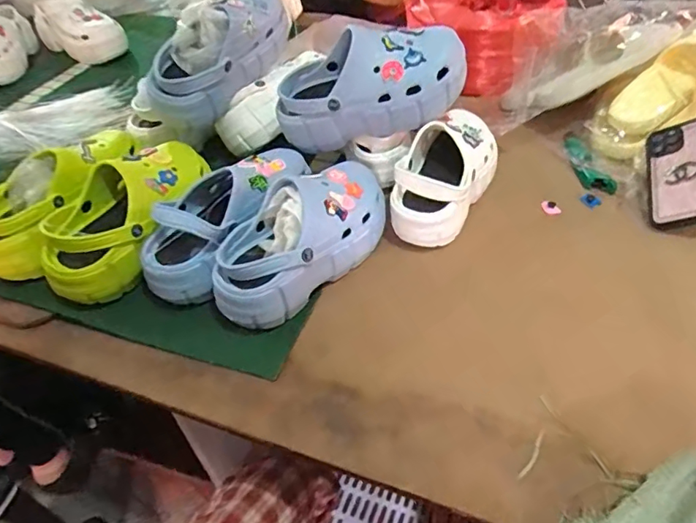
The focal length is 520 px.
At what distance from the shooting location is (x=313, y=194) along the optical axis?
23.60 inches

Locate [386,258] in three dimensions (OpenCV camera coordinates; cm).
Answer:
(4.9, -0.4, 64.8)

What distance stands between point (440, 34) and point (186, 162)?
0.37 meters

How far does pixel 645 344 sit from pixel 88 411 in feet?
2.57

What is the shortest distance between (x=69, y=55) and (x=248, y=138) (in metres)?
0.60

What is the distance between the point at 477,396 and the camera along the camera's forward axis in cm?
51.2

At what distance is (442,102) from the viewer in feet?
2.17

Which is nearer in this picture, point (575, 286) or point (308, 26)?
point (575, 286)

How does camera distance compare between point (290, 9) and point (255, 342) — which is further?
point (290, 9)

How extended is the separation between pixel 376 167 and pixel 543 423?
0.39 m

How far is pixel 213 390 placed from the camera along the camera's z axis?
1.828 feet

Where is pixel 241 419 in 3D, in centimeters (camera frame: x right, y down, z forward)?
(-10.8, 16.2, 53.2)

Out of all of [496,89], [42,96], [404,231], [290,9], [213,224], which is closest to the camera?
[213,224]

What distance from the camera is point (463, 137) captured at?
2.233 feet

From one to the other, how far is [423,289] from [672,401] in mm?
272

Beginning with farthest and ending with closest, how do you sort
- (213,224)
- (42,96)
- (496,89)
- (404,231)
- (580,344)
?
(42,96)
(496,89)
(404,231)
(213,224)
(580,344)

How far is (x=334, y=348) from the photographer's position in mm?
564

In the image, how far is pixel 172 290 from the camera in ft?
1.95

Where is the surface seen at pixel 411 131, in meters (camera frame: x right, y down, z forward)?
(0.084, -0.171, 0.679)

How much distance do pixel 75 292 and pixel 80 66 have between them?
69.6cm

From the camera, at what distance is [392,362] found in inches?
21.23

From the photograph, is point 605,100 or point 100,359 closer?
point 100,359

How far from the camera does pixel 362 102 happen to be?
658 mm
